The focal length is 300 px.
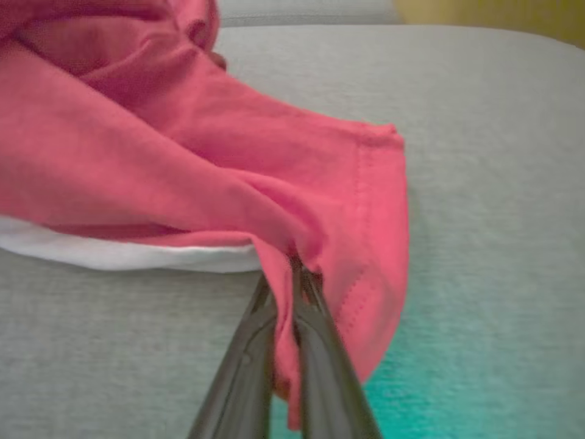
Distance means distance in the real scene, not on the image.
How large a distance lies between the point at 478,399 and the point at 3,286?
0.170 m

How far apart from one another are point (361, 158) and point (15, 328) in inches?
5.65

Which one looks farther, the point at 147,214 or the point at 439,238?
the point at 439,238

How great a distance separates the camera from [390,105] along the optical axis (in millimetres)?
190

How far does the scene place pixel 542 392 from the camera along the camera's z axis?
9.1cm

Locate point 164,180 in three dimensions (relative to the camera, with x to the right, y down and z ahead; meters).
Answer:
(-0.042, -0.013, 0.099)

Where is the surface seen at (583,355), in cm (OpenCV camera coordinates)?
(10.0, 4.6, 9.8)

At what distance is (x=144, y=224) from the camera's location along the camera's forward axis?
10.6cm

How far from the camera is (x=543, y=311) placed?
10.7cm

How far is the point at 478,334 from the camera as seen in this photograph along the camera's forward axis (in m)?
0.102

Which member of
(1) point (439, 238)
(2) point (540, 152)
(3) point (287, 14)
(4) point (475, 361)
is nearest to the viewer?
(4) point (475, 361)

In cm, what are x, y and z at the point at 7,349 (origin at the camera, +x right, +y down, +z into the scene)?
(-9.6, 4.3, 9.2)

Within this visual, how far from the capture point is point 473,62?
0.243 meters

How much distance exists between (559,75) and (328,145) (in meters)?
0.239

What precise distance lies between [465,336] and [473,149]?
105 mm

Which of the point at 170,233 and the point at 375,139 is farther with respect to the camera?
the point at 375,139

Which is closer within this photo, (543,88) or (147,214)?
(147,214)

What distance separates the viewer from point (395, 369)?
0.306ft

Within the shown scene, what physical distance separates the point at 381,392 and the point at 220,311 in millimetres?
58

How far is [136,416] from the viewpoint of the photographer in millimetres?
83

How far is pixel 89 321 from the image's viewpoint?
0.099m

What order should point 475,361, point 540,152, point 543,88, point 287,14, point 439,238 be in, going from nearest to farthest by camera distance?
point 475,361, point 439,238, point 540,152, point 543,88, point 287,14

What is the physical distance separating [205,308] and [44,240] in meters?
0.066
